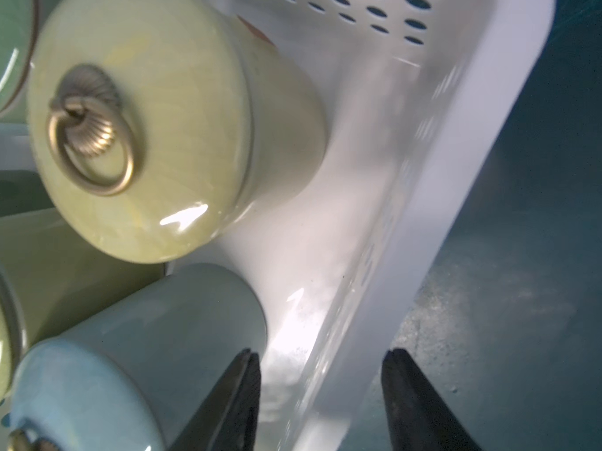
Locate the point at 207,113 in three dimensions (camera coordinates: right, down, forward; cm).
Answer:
(-2.5, -2.9, 8.1)

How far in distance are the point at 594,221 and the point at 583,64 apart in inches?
2.54

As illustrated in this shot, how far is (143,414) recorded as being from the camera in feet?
0.362

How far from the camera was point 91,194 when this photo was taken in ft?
0.307

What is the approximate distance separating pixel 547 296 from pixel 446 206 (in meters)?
0.113

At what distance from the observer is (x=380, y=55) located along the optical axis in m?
0.132

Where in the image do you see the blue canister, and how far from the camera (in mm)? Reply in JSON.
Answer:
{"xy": [111, 365], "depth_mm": 114}

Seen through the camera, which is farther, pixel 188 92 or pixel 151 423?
pixel 151 423

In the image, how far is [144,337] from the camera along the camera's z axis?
126mm

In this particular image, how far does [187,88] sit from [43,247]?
0.105m

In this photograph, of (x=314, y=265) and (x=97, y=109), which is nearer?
(x=97, y=109)

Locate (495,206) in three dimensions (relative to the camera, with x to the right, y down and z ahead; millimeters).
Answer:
(94, -9, 139)

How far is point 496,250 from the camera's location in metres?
0.142

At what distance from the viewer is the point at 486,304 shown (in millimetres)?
149

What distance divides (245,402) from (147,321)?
7.1 centimetres

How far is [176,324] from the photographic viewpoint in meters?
0.137

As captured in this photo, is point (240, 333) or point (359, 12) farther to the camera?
point (240, 333)

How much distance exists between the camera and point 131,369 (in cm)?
11.5
